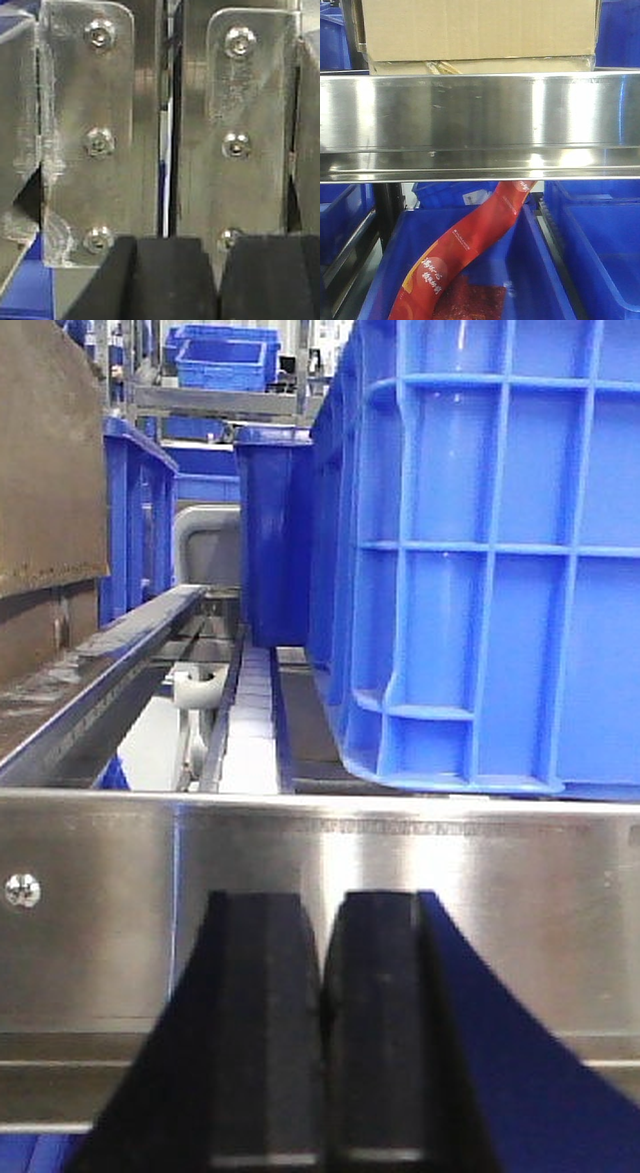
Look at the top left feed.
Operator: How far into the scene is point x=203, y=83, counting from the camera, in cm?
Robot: Approximately 27.3 centimetres.
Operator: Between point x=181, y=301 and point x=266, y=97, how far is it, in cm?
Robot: roughly 24.2 centimetres
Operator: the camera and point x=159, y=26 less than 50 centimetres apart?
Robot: yep
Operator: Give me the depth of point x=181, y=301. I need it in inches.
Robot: 3.8 inches from the camera.
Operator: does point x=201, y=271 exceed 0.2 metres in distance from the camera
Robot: nope
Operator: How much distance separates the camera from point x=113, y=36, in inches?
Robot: Depth: 11.9 inches.
